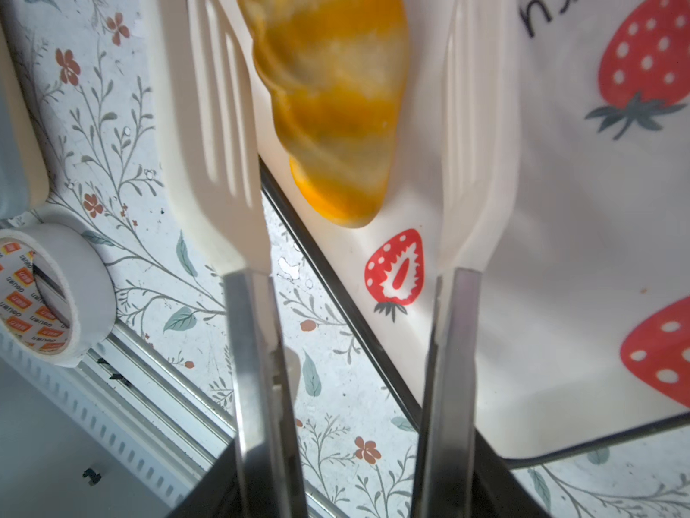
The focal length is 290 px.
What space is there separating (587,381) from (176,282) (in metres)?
0.239

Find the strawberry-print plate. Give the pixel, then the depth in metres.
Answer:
(576, 202), 0.114 metres

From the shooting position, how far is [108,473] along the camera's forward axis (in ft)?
0.939

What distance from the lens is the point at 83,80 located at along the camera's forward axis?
7.05 inches

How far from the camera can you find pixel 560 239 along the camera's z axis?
0.393ft

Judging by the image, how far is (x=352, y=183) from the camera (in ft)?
0.362

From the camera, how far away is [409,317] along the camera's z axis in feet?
0.493

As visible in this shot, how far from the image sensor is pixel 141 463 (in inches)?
10.47

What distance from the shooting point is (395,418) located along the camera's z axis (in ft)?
0.572

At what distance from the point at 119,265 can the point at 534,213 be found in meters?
0.257

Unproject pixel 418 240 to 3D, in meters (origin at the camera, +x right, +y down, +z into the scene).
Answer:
(0.036, -0.009, 0.139)

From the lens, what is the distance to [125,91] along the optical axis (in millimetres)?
172

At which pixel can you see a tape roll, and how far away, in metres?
[42,292], 0.247 metres

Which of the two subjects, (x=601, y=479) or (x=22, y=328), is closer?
(x=601, y=479)

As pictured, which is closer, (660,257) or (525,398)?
(660,257)

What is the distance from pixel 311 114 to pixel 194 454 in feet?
0.869

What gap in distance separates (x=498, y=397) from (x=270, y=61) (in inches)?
6.72

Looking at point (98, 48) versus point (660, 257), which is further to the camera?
point (98, 48)

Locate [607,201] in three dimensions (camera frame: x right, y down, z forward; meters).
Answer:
(0.107, -0.022, 0.111)
